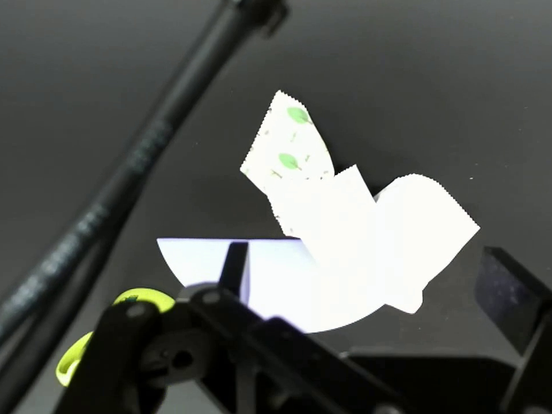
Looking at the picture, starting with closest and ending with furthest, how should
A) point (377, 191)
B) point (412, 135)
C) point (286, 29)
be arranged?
point (286, 29), point (412, 135), point (377, 191)

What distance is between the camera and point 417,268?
0.405 metres

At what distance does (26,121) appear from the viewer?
380 mm

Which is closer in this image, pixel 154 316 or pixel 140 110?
pixel 154 316

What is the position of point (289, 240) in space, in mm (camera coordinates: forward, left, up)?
(409, -13, -33)

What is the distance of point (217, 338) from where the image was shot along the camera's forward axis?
103 millimetres

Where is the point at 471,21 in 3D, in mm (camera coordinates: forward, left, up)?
(303, -141, 135)

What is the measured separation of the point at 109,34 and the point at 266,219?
20.2cm

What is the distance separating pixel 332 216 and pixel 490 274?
0.238 meters

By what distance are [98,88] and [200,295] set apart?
11.87 inches

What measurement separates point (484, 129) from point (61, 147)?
14.47 inches

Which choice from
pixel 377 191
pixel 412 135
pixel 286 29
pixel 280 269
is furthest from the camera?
pixel 280 269

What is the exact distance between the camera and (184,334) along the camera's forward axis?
112 millimetres

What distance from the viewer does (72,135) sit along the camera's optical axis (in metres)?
0.382

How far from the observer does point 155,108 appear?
0.360 m

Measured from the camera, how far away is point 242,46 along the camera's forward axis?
330mm

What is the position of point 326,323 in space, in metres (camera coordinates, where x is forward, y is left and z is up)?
(0.454, -0.054, -0.126)

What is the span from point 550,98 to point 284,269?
27.2 centimetres

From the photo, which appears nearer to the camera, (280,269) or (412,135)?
(412,135)

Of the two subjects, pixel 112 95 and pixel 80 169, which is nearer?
pixel 112 95

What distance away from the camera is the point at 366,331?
1.495 ft

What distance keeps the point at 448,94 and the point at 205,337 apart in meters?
0.294

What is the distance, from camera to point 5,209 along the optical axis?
43.0 cm
